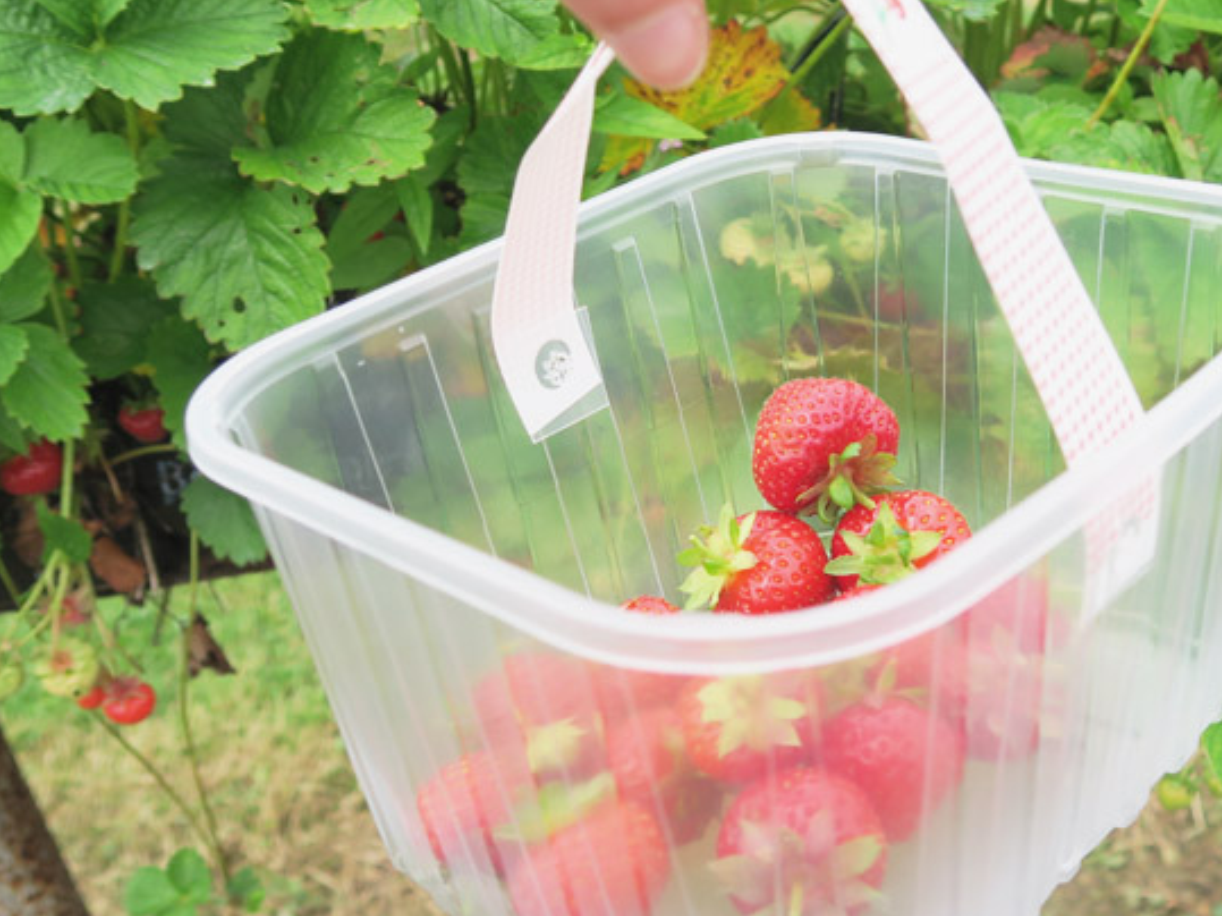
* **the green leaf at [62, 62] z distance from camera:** 38.9 cm
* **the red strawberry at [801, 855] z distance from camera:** 28.7 cm
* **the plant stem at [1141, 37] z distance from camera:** 49.0 cm
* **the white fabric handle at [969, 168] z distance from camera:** 28.5 cm
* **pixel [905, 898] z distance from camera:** 30.9 cm
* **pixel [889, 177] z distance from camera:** 43.4 cm
